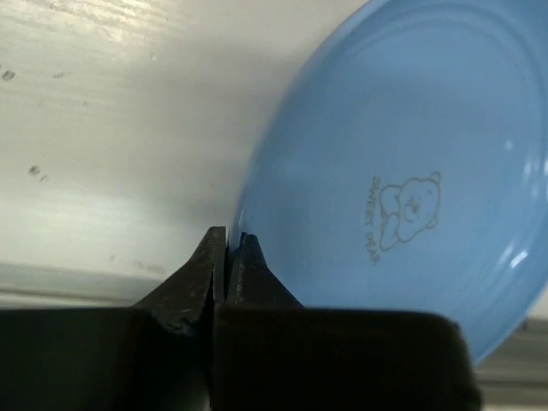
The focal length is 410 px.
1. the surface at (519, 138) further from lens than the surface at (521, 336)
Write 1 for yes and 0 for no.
0
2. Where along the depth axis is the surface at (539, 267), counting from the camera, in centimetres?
23.0
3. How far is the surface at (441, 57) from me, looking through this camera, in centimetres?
16.8
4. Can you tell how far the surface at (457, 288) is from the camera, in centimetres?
22.3
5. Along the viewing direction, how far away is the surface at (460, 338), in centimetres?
3.5
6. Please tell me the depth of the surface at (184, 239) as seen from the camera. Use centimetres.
19.2
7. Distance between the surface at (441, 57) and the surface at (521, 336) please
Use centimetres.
19.6
